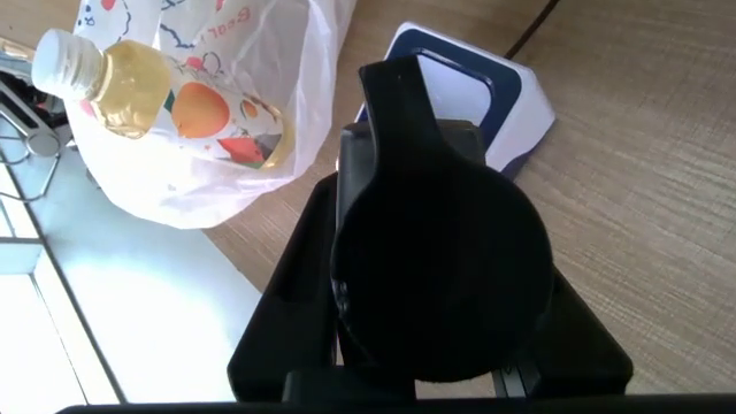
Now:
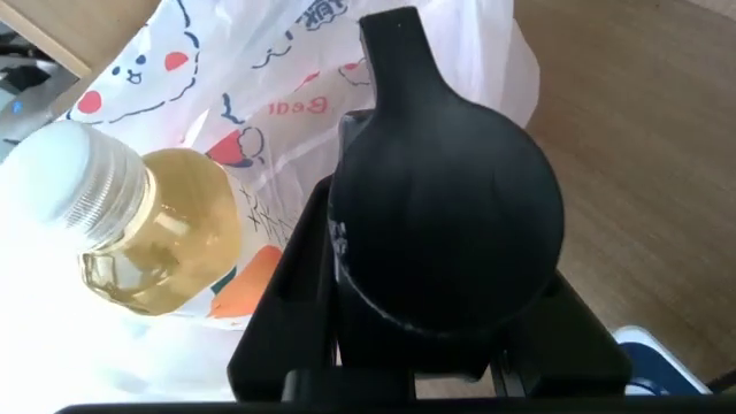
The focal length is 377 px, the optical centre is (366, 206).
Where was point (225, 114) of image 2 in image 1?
[178, 45]
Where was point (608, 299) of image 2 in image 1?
[459, 39]
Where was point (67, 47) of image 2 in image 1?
hidden
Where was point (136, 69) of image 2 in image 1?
[88, 15]
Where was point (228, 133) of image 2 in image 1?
[190, 61]
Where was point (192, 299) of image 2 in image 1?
[160, 122]
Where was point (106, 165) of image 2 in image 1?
[68, 42]
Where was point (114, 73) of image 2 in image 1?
[79, 25]
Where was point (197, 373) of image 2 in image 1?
[202, 191]
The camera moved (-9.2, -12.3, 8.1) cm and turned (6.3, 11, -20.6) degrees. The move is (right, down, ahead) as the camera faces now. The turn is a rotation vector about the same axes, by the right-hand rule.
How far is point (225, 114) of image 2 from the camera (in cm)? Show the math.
In image 1: (178, 45)
Lens distortion: small
With the camera's turn undone = (178, 45) rotated by (-6.3, -11, 20.6) degrees = (161, 7)
Disparity in y = 7 − 114 = -107 px
Pixels from centre = 7 − 206 = -199 px
Depth = (focal length × move down − pixels from centre × move ahead) / disparity = (377 × (-12.3) − (-199) × 8.1) / (-107) = (-4637.1 − (-1611.9)) / (-107) = -3025.2 / (-107) = 28.3 cm
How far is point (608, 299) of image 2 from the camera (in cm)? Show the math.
In image 1: (459, 39)
Lens distortion: small
With the camera's turn undone = (459, 39) rotated by (-6.3, -11, 20.6) degrees = (426, 118)
Disparity in x = 426 − 608 = -182 px
Pixels from centre = 426 − 366 = 60 px
Depth = (focal length × move right − pixels from centre × move ahead) / disparity = (377 × (-9.2) − 60 × 8.1) / (-182) = (-3468.4 − 486) / (-182) = -3954.4 / (-182) = 21.7 cm
